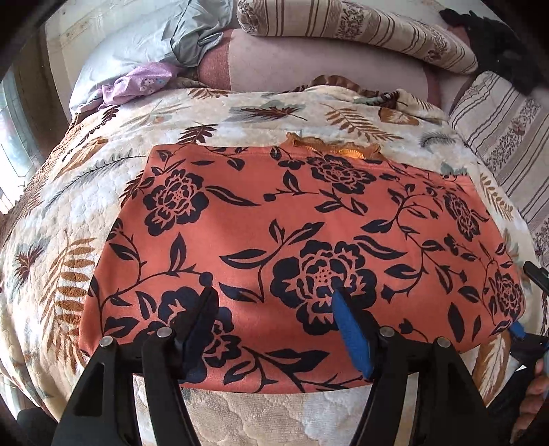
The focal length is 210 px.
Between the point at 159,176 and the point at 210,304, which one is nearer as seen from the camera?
the point at 210,304

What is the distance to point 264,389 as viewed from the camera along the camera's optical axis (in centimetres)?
10.2

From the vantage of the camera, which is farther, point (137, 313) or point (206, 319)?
point (137, 313)

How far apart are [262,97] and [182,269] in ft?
1.472

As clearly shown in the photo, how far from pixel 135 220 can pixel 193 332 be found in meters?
0.146

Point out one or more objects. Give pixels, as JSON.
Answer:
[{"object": "blanket", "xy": [85, 191]}]

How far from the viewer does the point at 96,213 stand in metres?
0.206

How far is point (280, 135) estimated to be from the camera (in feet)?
0.980

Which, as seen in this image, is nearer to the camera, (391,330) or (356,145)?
(391,330)

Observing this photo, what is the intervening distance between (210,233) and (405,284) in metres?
0.158

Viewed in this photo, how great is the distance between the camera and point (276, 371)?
0.106 meters

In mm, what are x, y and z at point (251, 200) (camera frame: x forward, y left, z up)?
(184, 20, 32)

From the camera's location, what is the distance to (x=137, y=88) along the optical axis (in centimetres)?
35.4

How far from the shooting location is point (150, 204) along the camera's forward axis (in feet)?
0.598

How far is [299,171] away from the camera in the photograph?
0.701 ft

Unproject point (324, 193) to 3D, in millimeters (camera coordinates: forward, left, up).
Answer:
(195, -49, 41)

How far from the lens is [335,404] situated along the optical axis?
108 millimetres

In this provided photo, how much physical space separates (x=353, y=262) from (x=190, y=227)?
133 mm
